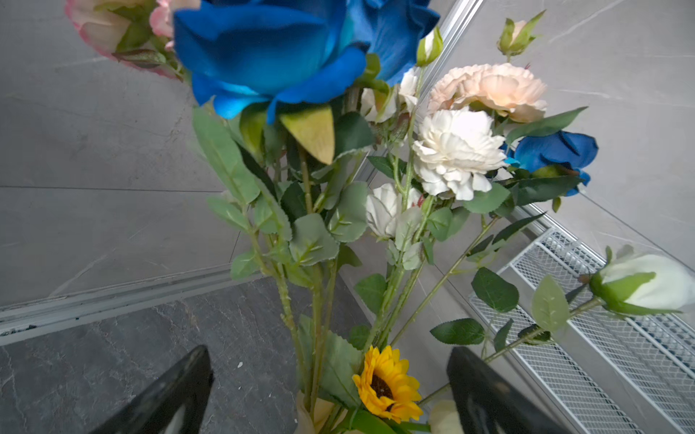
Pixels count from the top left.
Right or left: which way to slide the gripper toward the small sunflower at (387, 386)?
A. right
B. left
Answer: A
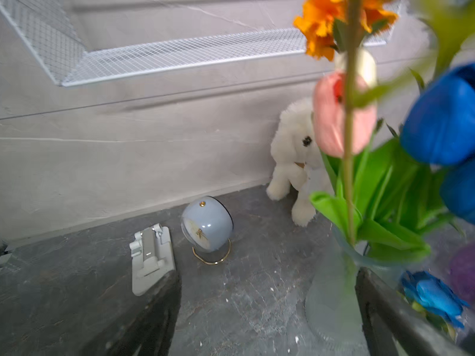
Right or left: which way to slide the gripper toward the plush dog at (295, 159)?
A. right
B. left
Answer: A
